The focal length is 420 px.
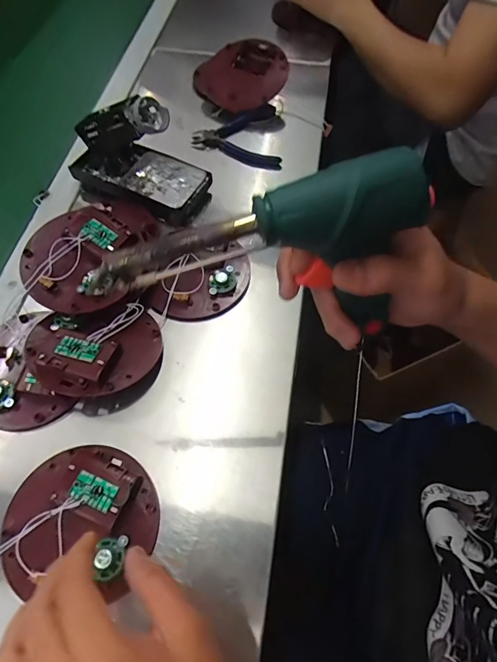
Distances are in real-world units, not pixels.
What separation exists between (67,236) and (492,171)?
0.807m

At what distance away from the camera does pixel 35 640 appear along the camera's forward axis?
21.5 centimetres

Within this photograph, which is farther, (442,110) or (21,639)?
(442,110)

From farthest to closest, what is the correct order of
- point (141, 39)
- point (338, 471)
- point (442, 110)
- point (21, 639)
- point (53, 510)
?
point (141, 39), point (442, 110), point (338, 471), point (53, 510), point (21, 639)

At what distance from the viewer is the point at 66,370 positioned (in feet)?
1.201

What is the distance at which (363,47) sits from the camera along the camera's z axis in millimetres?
758

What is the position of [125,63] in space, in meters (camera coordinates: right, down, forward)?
(-0.261, -0.570, 0.887)

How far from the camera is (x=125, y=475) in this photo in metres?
0.341

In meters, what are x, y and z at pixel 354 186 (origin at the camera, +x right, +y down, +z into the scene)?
(0.051, -0.070, 0.200)

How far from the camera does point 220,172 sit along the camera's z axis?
60.2cm

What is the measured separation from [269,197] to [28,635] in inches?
10.29

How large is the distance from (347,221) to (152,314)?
0.280 meters

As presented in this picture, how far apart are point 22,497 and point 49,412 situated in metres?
0.075

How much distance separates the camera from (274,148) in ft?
2.012

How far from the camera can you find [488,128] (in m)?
0.751

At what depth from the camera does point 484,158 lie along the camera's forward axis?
81.0 cm

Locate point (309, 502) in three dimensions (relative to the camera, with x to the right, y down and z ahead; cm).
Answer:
(7.2, 20.2, 49.0)

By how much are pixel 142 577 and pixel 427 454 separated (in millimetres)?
357

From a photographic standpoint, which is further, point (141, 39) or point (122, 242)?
point (141, 39)

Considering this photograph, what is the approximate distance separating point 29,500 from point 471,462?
0.442 metres

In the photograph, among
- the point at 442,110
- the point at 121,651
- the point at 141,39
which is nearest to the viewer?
the point at 121,651

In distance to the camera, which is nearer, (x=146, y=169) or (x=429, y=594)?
(x=429, y=594)

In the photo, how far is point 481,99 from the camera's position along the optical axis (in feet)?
2.292
